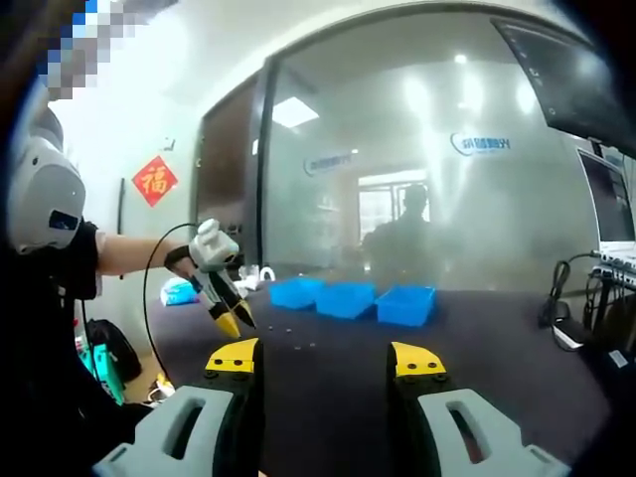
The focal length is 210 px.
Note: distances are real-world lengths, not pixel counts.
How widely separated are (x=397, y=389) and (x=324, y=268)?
83.7cm

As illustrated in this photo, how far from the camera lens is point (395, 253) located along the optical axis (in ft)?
2.430

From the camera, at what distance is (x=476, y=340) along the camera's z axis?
280 mm

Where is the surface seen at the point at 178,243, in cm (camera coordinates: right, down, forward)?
(-27.1, -0.1, 30.9)

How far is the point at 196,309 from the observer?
0.497m

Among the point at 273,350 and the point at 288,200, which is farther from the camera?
the point at 288,200

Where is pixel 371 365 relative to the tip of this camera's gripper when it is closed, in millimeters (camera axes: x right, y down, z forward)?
(51, 123, 142)

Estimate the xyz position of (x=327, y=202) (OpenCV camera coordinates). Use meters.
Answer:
(-0.006, -0.176, 0.872)

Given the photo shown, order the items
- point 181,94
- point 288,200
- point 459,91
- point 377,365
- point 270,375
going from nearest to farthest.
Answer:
point 270,375 < point 377,365 < point 459,91 < point 288,200 < point 181,94

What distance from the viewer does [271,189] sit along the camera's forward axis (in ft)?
3.403

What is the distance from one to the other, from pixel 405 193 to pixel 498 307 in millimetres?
493

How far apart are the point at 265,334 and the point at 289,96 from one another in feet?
3.850

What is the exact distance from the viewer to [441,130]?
61.4 cm

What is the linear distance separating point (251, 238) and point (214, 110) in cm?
141.4

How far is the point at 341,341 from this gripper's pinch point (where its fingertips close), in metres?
0.259

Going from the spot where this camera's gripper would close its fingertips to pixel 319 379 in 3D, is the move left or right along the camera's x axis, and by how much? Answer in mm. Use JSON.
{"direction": "left", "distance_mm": 24}

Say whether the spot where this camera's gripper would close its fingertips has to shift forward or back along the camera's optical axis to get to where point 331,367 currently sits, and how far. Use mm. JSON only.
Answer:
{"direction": "forward", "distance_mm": 143}

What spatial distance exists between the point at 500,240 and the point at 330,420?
720mm

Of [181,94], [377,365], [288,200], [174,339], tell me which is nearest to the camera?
[377,365]

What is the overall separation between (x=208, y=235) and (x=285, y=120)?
94.3cm

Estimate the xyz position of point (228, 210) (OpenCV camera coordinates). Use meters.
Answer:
(-0.715, -0.242, 1.360)

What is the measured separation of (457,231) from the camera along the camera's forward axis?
2.037 ft

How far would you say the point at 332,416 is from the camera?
167 mm

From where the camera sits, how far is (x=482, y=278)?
0.579m

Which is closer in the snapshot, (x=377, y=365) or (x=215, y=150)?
(x=377, y=365)

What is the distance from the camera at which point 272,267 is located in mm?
1060

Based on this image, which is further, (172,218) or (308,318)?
(172,218)
